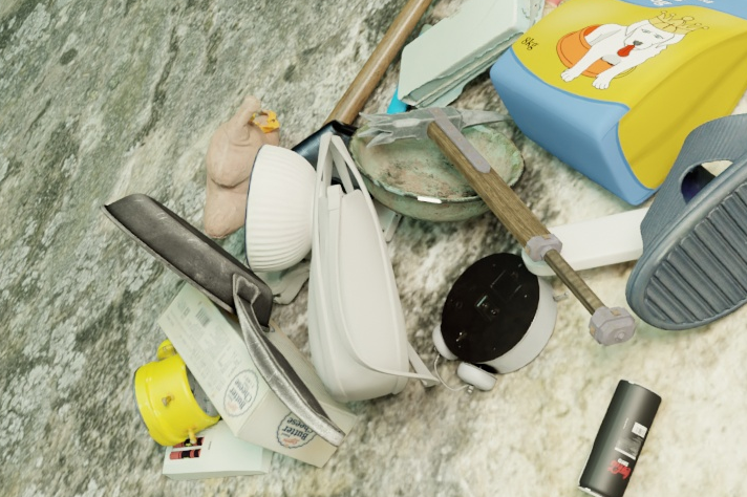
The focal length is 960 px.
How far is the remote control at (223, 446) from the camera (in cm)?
92.3
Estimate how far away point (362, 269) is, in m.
0.732
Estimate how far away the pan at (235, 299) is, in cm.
81.3
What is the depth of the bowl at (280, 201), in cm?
88.3
